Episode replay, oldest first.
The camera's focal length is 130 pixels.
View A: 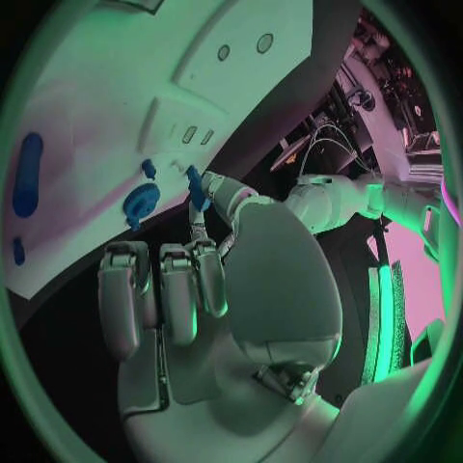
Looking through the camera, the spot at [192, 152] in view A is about 0.17 metres away.
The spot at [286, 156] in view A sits 1.30 metres from the camera.
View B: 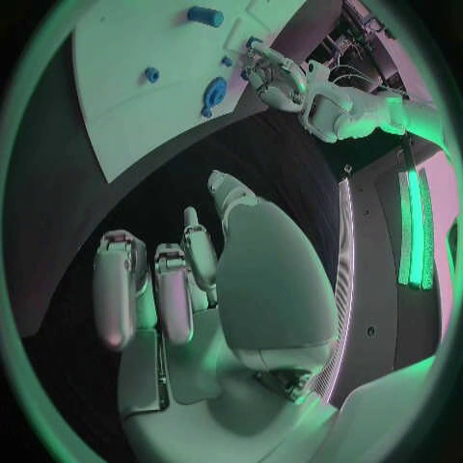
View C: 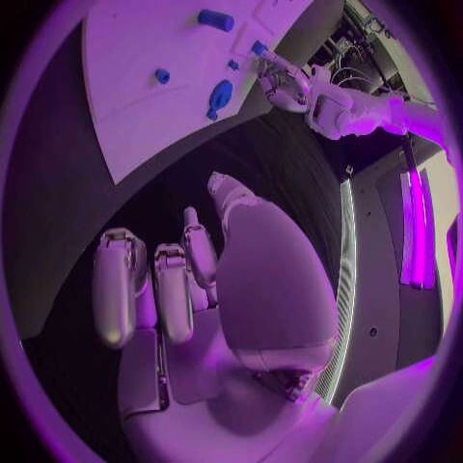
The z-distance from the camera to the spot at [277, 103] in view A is 0.21 metres.
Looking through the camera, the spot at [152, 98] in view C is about 0.12 metres away.
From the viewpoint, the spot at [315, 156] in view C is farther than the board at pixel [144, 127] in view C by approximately 1.37 metres.
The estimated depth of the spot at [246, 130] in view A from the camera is 0.24 metres.
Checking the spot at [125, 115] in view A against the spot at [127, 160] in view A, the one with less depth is the spot at [125, 115] in view A.
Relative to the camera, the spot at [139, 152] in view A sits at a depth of 0.11 metres.
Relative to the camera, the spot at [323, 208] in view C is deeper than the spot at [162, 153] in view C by 1.00 metres.
